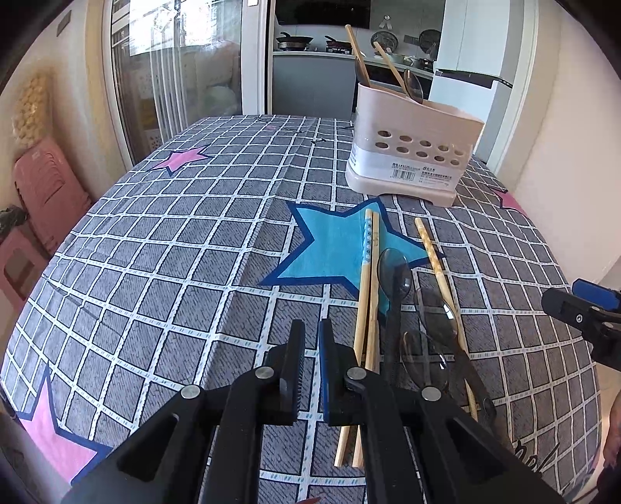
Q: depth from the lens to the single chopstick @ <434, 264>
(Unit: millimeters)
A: 207 millimeters
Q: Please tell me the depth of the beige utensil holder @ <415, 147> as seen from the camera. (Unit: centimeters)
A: 22.9 centimeters
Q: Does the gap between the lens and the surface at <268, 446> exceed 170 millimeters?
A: no
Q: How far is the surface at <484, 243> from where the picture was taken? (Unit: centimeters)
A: 24.4 centimeters
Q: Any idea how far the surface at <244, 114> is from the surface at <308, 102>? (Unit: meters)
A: 1.454 meters
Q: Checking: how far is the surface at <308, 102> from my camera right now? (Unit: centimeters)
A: 165.8 centimeters
